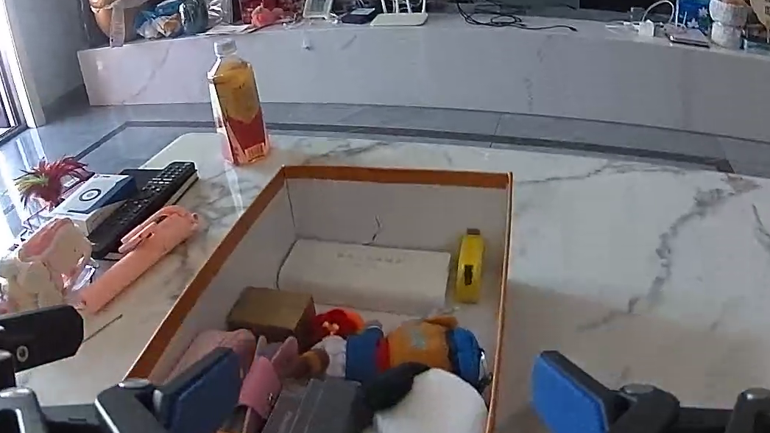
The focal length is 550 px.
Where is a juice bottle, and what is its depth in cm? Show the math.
Location: (232, 76)
Edge pixels: (212, 106), (259, 96)
Apparent size = sqrt((259 - 212)^2 + (106 - 96)^2) = 48 px
Actual size: about 6.9 cm
Distance = focal length * actual size / apparent size = 550 * 6.9 / 48 = 79.1 cm
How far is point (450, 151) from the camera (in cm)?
78.3
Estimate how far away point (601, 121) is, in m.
1.830
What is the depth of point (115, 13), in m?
2.166
